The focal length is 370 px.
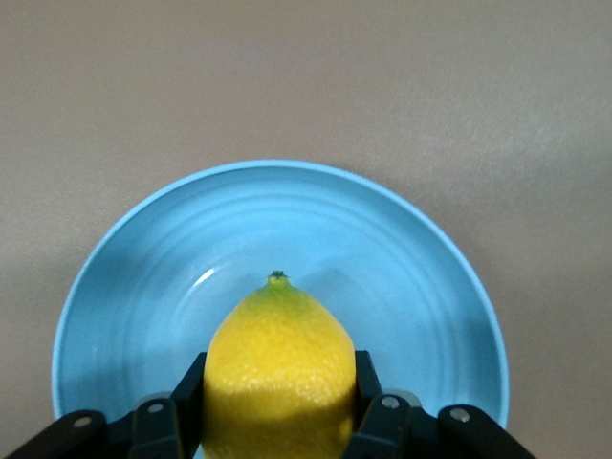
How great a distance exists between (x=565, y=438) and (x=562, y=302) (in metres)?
0.066

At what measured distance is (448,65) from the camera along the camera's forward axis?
0.172 metres

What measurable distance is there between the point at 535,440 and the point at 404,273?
10.8cm

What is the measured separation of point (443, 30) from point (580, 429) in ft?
0.661

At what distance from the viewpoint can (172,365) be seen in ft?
0.586

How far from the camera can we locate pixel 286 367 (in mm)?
117

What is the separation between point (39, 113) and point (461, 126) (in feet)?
0.685

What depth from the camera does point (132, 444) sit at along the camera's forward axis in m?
0.091

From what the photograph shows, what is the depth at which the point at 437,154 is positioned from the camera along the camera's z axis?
0.174 metres

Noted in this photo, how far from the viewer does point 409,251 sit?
16.2 cm

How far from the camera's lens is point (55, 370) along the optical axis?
16.0 cm

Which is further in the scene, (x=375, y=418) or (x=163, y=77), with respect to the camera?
(x=163, y=77)

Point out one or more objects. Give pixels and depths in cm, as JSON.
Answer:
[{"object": "blue plate", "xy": [125, 276], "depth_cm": 16.7}]

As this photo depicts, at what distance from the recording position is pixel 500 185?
173 millimetres

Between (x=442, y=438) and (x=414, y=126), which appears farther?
(x=414, y=126)

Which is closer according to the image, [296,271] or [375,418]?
[375,418]

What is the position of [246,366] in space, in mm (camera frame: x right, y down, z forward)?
(-20, 43, 118)

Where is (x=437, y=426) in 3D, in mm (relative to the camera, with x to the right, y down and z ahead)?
(38, 57, 107)
